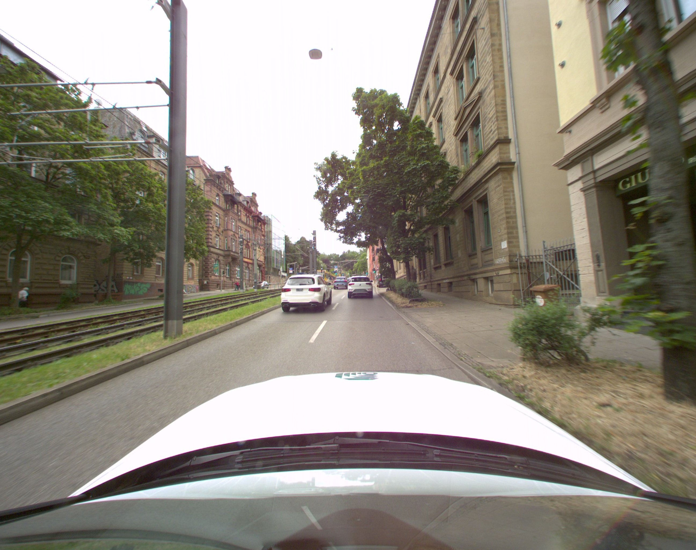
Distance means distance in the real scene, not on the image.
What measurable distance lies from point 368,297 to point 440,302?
24.4ft

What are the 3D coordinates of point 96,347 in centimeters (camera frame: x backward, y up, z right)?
(-600, -168, -592)

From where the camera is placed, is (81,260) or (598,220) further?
(81,260)

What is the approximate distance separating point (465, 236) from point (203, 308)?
13.2 meters

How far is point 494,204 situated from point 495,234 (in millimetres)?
1150

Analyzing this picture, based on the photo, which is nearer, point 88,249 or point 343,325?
point 343,325

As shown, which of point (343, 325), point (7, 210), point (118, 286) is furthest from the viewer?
point (118, 286)

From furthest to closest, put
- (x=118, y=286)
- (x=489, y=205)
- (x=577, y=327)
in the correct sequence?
(x=118, y=286) > (x=489, y=205) > (x=577, y=327)

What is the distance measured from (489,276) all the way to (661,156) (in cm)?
923

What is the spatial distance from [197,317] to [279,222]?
72683 millimetres

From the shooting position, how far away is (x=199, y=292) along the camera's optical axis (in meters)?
33.7

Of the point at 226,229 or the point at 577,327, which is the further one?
the point at 226,229

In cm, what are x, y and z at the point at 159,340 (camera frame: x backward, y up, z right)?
(-636, -161, -472)

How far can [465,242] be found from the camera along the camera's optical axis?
42.4ft

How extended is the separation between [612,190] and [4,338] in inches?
599

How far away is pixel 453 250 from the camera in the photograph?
1469 centimetres

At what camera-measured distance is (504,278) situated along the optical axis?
31.4 ft

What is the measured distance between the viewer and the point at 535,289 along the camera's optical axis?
6.79m

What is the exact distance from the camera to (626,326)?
8.04 feet

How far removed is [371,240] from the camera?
24.0 meters

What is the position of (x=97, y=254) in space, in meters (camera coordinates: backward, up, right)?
(-25.83, 1.81, -25.30)

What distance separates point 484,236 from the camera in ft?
37.6

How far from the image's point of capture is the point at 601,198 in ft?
19.2
